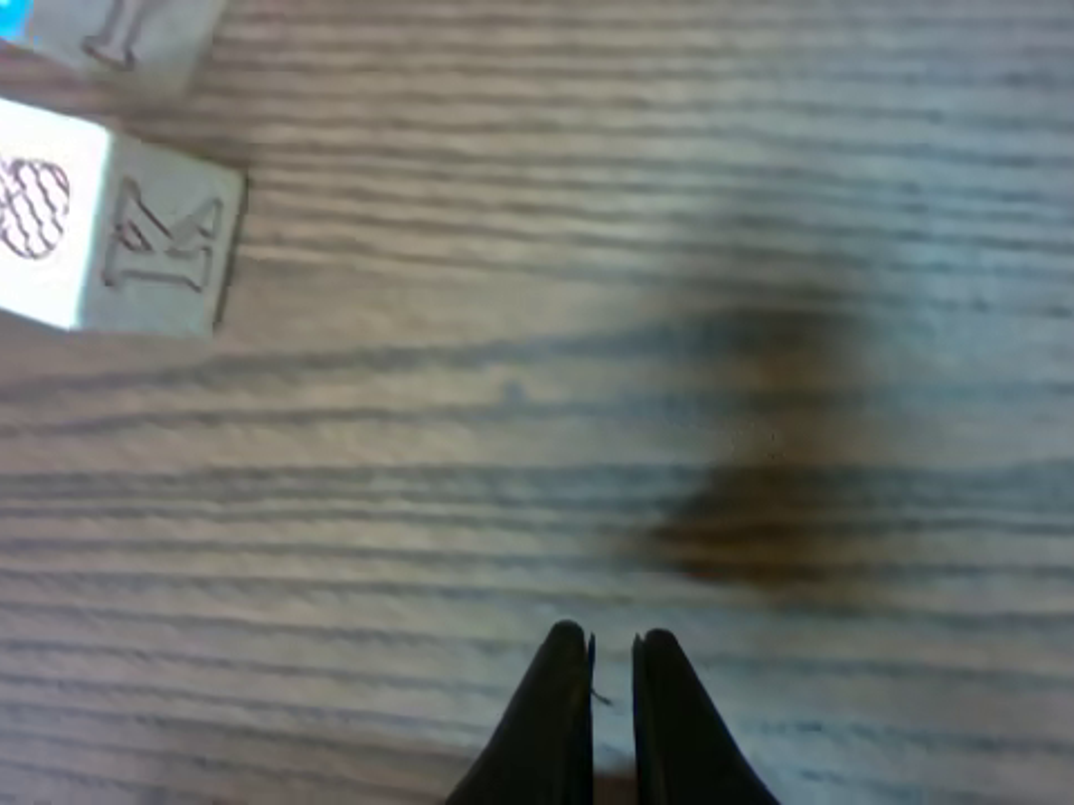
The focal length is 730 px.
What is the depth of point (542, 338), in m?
0.124
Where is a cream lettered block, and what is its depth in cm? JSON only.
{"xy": [83, 220], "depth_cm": 10.7}
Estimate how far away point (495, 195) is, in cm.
12.4
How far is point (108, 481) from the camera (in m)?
0.143
